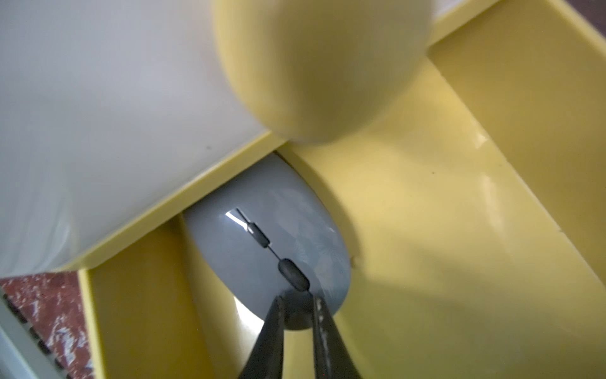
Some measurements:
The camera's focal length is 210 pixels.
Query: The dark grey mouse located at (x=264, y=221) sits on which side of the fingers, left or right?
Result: Left for the dark grey mouse located at (x=264, y=221).
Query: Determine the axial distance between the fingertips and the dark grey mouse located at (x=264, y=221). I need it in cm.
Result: 1.7cm forward.
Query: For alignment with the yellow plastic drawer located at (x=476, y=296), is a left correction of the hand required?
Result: nope
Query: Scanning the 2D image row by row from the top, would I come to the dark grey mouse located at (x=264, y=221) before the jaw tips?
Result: Yep.
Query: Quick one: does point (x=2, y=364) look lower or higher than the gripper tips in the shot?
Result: In the shot, point (x=2, y=364) appears lower than the gripper tips.
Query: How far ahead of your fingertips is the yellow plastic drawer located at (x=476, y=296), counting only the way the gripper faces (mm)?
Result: 11mm.
